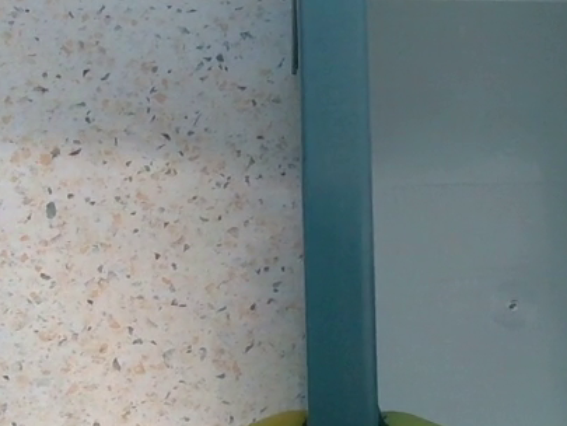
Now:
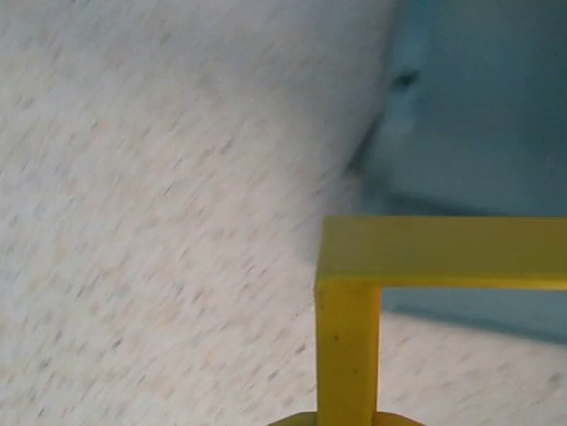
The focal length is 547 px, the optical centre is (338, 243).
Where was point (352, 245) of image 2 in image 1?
moved
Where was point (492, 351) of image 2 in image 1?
out of view
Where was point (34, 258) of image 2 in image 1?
out of view
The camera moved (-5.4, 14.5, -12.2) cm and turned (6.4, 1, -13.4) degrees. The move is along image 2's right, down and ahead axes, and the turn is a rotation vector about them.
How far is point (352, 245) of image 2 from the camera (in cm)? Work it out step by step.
Same point in image 1: it moved, so can't triangulate
Depth ≈ 7.0 cm
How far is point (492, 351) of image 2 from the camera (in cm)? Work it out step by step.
Same point in image 1: out of view, so can't triangulate
Depth ≈ 29.5 cm
